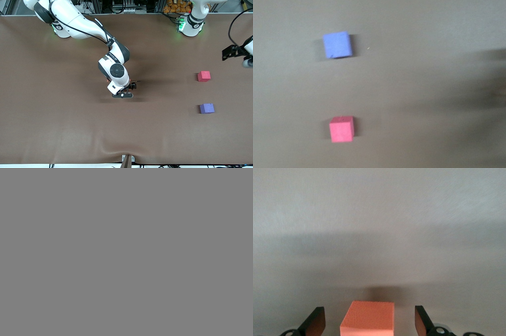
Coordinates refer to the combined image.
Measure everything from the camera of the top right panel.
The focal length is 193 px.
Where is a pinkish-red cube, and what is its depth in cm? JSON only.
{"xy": [341, 128], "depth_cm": 54.6}
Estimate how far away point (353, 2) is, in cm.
51.1
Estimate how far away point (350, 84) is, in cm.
56.9
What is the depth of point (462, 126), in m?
0.591
